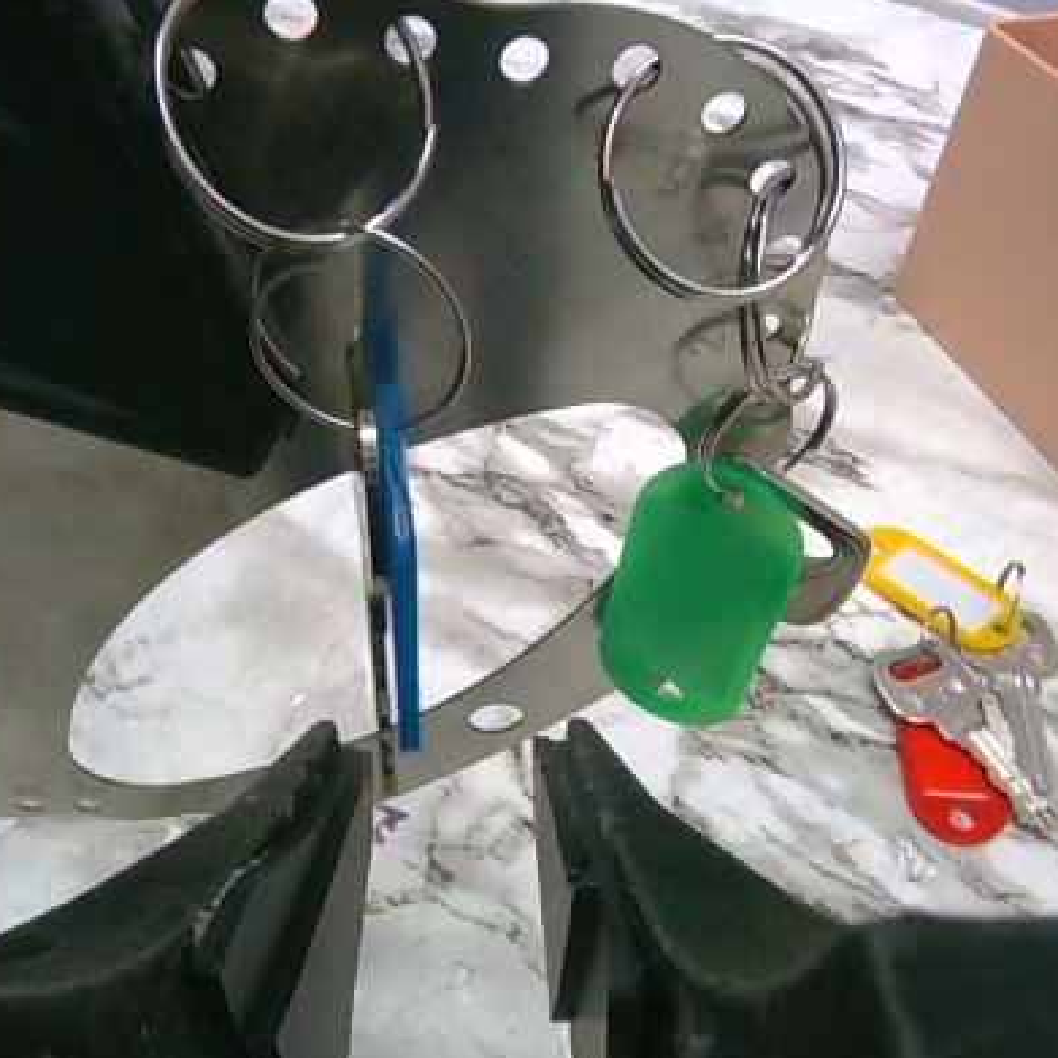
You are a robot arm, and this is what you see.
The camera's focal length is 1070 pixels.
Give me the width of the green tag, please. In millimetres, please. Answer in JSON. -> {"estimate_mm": 20}
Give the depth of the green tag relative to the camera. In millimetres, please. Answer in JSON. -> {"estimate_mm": 123}
